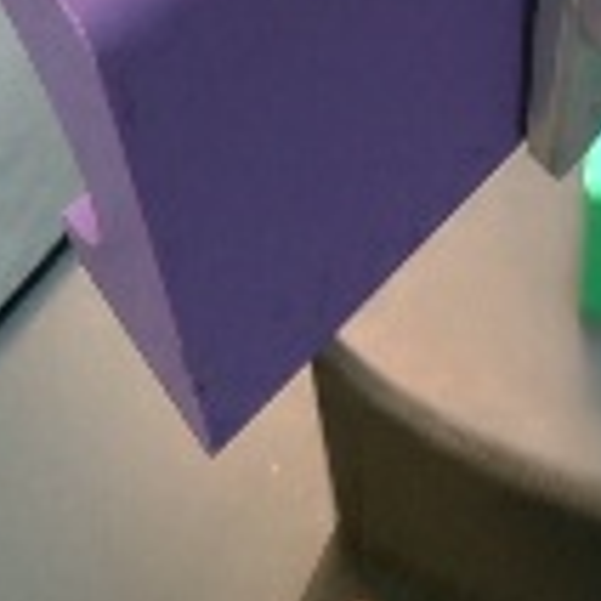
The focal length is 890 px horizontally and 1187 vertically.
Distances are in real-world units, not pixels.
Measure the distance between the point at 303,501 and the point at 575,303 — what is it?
12.0cm

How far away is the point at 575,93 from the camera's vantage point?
0.436 ft

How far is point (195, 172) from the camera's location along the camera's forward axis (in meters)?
0.102

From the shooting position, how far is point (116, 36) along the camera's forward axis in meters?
0.088

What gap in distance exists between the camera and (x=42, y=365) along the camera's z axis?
37.0 cm

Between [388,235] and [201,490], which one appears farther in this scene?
[201,490]

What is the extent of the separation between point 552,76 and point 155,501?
0.225 meters

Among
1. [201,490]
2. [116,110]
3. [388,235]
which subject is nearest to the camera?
[116,110]

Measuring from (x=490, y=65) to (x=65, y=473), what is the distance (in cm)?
24.7

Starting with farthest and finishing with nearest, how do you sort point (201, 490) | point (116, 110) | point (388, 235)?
point (201, 490) > point (388, 235) > point (116, 110)

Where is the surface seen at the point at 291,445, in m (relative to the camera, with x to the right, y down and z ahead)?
(-0.002, 0.038, 0.327)

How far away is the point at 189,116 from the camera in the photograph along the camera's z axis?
0.098m

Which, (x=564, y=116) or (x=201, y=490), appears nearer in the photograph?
(x=564, y=116)

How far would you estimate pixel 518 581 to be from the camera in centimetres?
25.7

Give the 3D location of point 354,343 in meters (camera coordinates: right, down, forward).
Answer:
(0.022, 0.012, 0.348)

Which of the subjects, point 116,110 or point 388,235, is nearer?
point 116,110

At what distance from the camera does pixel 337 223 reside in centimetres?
12.3

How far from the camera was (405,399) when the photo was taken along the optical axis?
0.249 meters

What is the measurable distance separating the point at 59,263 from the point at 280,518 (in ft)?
0.493

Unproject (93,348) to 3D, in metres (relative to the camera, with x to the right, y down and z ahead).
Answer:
(-0.080, 0.013, 0.371)

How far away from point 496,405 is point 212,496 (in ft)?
0.337

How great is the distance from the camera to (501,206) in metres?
0.378

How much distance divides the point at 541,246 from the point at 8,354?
218 millimetres
